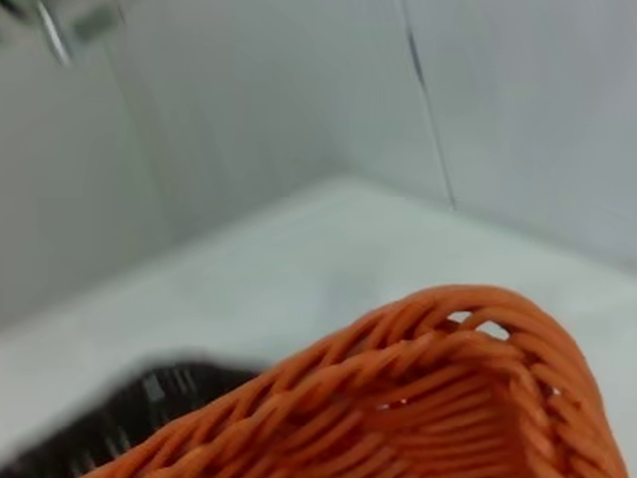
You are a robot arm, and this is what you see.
Please estimate how far the brown basket at [77, 453] lies from the surface at [485, 253]. Reply in plain English. -> Roughly 0.34 meters in a straight line.
Checking: how far is the brown basket at [77, 453] from my camera right now? Reply in plain English. -> Its depth is about 0.61 meters.
distance from camera to the surface at [54, 244]? Reply in plain English. -> It's about 1.35 meters away.
Report the depth value at the surface at [485, 253]. Reply in plain English. -> Around 0.81 meters.
Which sits further from the lens, the surface at [575, 79] or the surface at [68, 158]? Reply in plain English. -> Probably the surface at [68, 158].
How far is the surface at [56, 280] to the surface at [297, 153]? Reply in plain English. -> Looks like 0.43 meters.
Can you tell how far the surface at [297, 153] is from the camera? Reply in plain English. -> The depth is 1.10 meters.
